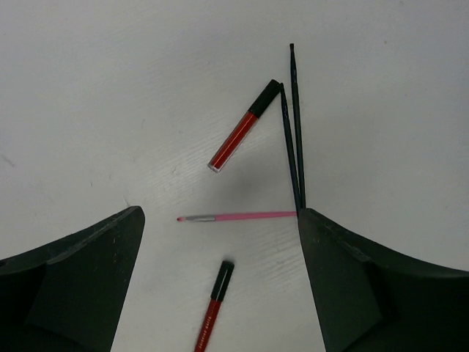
Prompt: Should the robot shift its gripper right or left to make more space between the gripper and the red lip tube near (271, 91)?
Response: left

Prompt: From the pink brush near (269, 214), is the red lip tube near (271, 91) down or up in the frame?
Response: up

Prompt: Would the gripper be described as being to the right of the pink brush near (269, 214)? Reply YES or NO.
Response: NO

